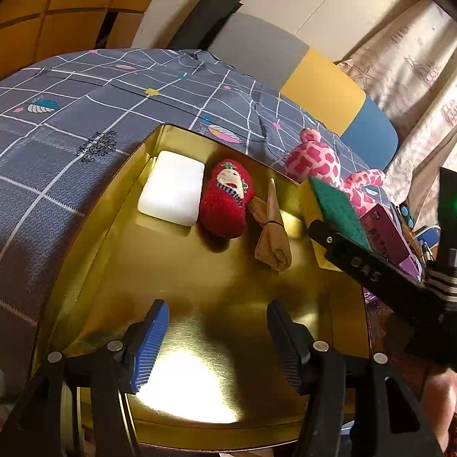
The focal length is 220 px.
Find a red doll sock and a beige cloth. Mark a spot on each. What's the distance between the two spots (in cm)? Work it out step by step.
Red doll sock: pixel (229, 191), depth ≈ 21.5 cm
Beige cloth: pixel (272, 251), depth ≈ 21.1 cm
Gap across the image ≈ 7.5 cm
Depth gap = 21.5 − 21.1 = 0.4 cm
Total distance = √(gap across the image² + depth gap²) = √(7.5² + 0.4²) = 7.5 cm
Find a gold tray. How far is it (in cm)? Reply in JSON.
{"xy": [217, 391], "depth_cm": 14.6}
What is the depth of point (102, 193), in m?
0.133
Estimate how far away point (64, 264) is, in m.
0.102
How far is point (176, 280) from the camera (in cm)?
18.1
